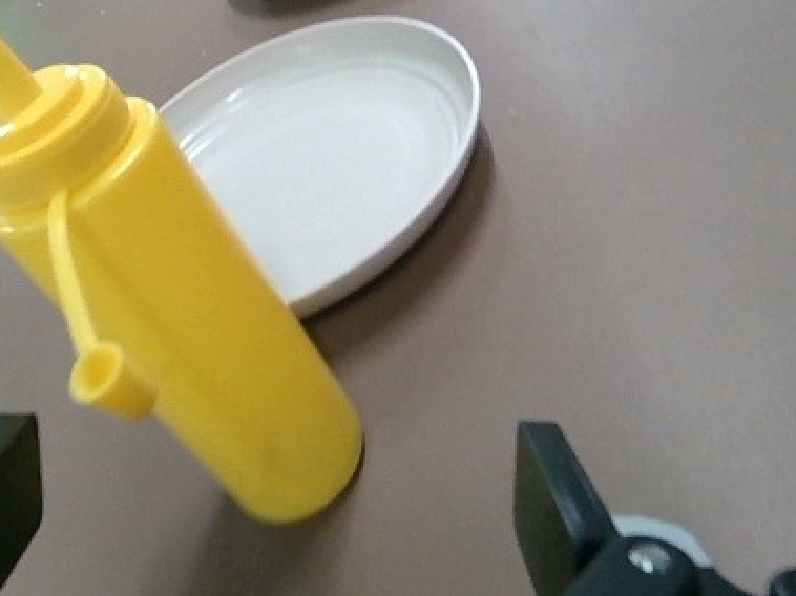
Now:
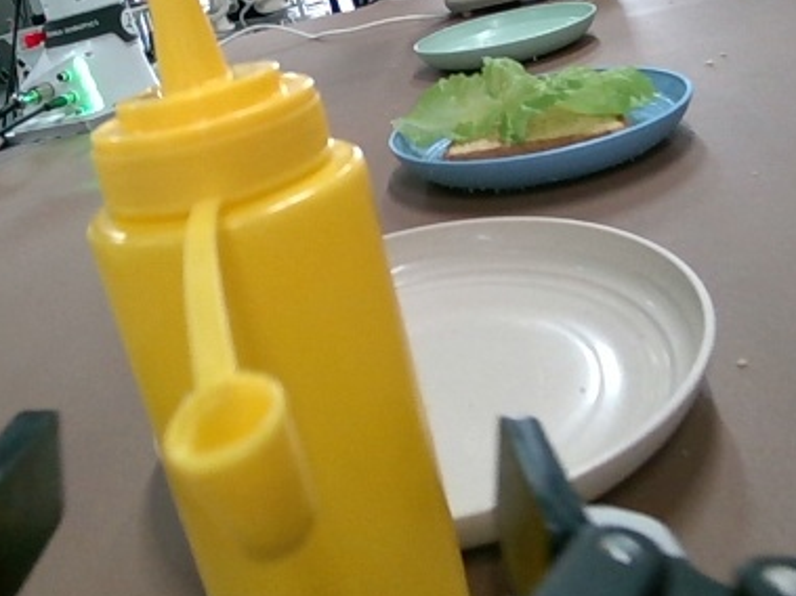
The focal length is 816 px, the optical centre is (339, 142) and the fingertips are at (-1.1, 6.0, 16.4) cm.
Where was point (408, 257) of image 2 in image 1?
[247, 77]
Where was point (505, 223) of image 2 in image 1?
[321, 31]
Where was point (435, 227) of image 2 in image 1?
[265, 46]
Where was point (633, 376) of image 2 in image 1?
[432, 142]
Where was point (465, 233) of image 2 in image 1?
[289, 48]
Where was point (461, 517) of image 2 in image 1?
[313, 290]
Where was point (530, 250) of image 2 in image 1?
[345, 50]
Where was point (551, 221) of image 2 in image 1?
[358, 21]
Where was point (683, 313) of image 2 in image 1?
[463, 86]
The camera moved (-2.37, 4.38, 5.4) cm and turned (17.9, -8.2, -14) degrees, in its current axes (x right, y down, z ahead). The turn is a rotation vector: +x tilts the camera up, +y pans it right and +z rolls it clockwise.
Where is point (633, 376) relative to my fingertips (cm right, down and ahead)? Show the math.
Same point in image 1: (432, 142)
Lens distortion: small
Without the rotation = (432, 142) rotated by (-17.9, 8.2, 14) degrees = (526, 447)
Disparity in x = 526 - 633 = -107 px
Pixels from centre = 526 - 339 = 187 px
Depth = (focal length · move right - pixels from centre · move ahead) / disparity = (816 · (-2.37) - 187 · 5.4) / (-107) = (-1933.92 - 1009.8) / (-107) = -2943.72 / (-107) = 27.5 cm
Right of the camera = (x - centre x) · depth / focal length = (633 - 339) · 27.5 / 816 = 9.9 cm
Down from the camera = (y - centre y) · depth / focal length = (376 - 142) · 27.5 / 816 = 7.9 cm
From the fingertips = (right, down, depth) - fingertips = (9.9, 7.9, 27.5) - (-1.1, 6.0, 16.4) = (11.0, 1.9, 11.1) cm
Is that point where the fingertips would close? no
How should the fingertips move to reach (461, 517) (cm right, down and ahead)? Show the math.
Same point in image 1: (313, 290)
Lens distortion: small
Without the rotation = (313, 290) rotated by (-17.9, 8.2, 14) degrees = (361, 580)
Disparity in x = 361 - 461 = -100 px
Pixels from centre = 361 - 339 = 22 px
Depth = (focal length · move right - pixels from centre · move ahead) / disparity = (816 · (-2.37) - 22 · 5.4) / (-100) = (-1933.92 - 118.8) / (-100) = -2052.72 / (-100) = 20.5 cm
Right of the camera = (x - centre x) · depth / focal length = (461 - 339) · 20.5 / 816 = 3.1 cm
Down from the camera = (y - centre y) · depth / focal length = (517 - 142) · 20.5 / 816 = 9.4 cm
From the fingertips = (right, down, depth) - fingertips = (3.1, 9.4, 20.5) - (-1.1, 6.0, 16.4) = (4.2, 3.4, 4.1) cm
Is that point where the fingertips would close? no
